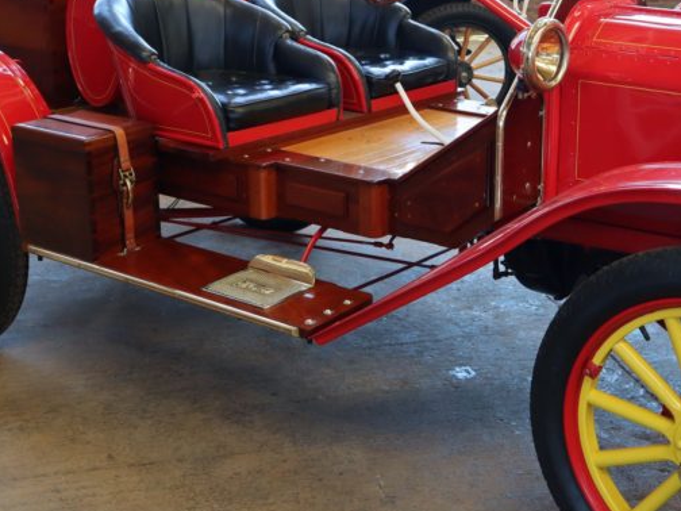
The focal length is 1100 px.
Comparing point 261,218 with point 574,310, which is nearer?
point 574,310

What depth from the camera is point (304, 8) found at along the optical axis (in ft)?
12.1

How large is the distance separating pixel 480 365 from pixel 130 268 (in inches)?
38.5

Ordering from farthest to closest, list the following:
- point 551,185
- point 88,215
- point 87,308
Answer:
1. point 87,308
2. point 88,215
3. point 551,185

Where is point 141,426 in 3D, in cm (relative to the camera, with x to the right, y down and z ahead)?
(-49, 42, 282)

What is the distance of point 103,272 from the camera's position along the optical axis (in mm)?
2885

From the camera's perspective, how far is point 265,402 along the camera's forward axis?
2916 mm

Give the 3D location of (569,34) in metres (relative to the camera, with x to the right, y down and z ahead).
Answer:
(0.50, -0.48, 2.32)

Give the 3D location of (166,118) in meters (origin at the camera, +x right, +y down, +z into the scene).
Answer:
(-0.46, -0.37, 2.97)

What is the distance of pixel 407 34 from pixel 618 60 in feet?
4.78

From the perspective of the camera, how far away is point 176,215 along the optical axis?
134 inches

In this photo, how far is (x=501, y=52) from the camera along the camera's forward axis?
5.63 m

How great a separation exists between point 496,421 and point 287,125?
992 millimetres

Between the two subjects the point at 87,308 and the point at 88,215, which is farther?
the point at 87,308

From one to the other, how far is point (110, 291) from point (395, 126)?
1144 mm

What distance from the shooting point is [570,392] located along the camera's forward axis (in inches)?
79.8

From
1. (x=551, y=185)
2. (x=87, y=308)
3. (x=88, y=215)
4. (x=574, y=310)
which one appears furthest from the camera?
(x=87, y=308)

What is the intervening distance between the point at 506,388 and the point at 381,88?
0.99m

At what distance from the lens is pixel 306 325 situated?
2507 millimetres

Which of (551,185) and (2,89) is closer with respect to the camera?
(551,185)

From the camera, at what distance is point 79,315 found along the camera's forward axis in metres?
3.52

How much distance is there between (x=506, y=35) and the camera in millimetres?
5497

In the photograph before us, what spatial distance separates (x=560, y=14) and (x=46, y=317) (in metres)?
1.96
